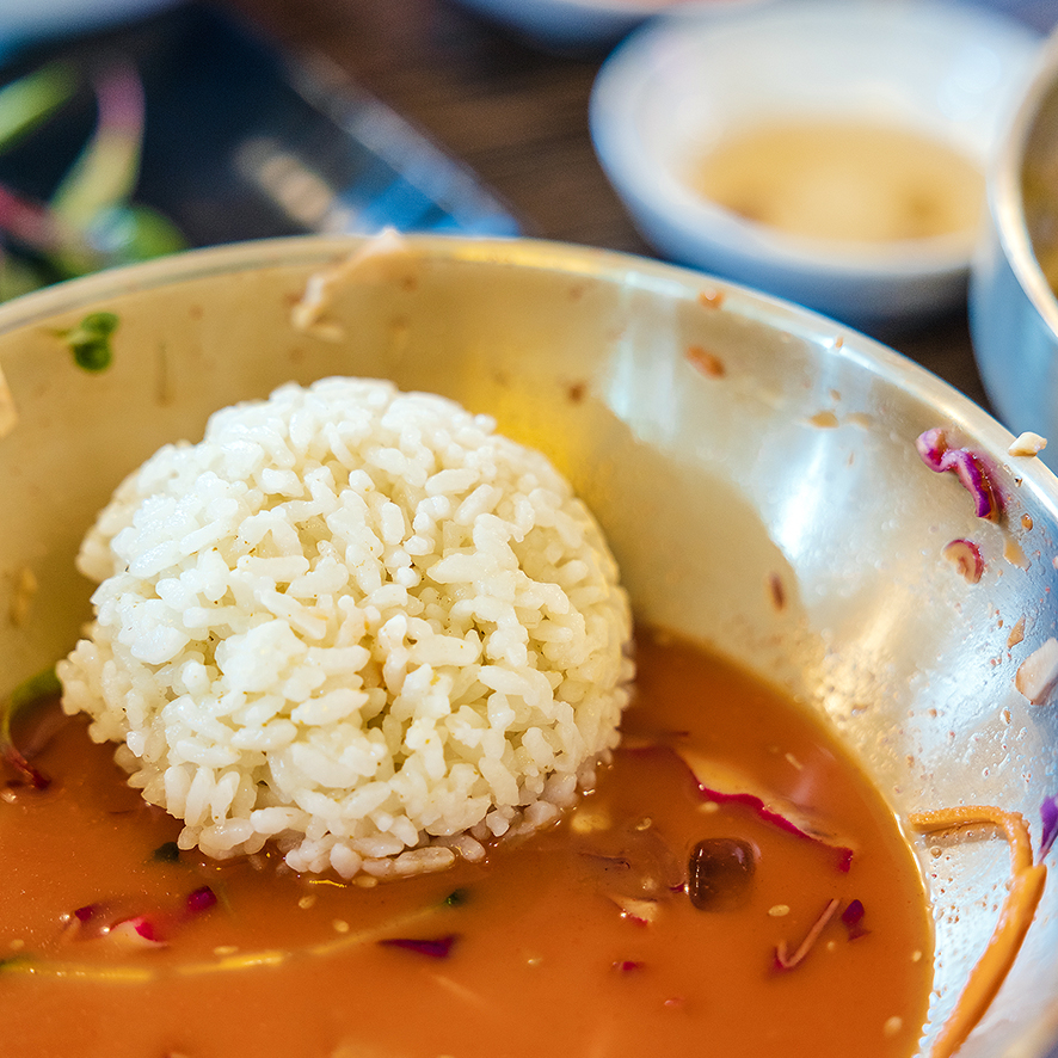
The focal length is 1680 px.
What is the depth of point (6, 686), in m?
0.25
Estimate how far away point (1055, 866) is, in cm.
21.8
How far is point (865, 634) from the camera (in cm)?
25.7
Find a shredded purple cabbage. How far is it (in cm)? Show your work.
Position in the image: (960, 468)
Opposite edges: (923, 432), (998, 512)
Span in the image = sqrt((998 - 923)**2 + (512 - 432)**2) = 110 px
Physical span ~ 1.6 cm
Distance = focal length * physical span / span in the image = 1680 * 1.6 / 110 = 24.4 cm
